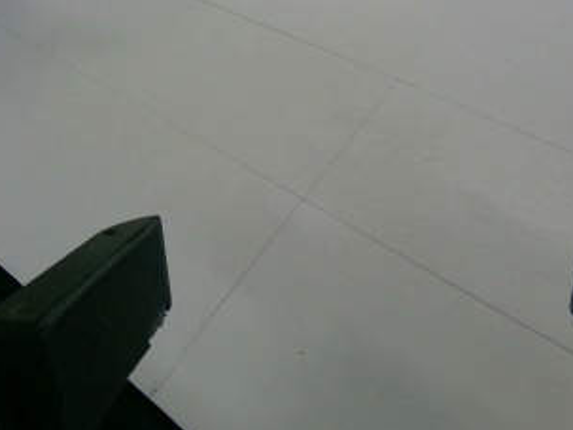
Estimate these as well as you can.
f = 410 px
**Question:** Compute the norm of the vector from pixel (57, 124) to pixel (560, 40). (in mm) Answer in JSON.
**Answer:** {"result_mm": 303}

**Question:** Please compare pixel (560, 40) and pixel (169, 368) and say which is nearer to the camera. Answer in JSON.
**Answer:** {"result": "pixel (169, 368)"}

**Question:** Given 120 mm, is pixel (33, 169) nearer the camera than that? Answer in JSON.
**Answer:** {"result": false}

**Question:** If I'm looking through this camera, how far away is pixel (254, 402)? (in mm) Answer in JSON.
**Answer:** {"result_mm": 169}

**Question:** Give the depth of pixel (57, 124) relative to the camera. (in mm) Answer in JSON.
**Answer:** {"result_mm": 258}

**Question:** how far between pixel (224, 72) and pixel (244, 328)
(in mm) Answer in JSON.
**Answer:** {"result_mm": 156}

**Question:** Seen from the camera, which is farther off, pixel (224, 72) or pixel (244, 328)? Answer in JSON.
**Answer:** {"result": "pixel (224, 72)"}

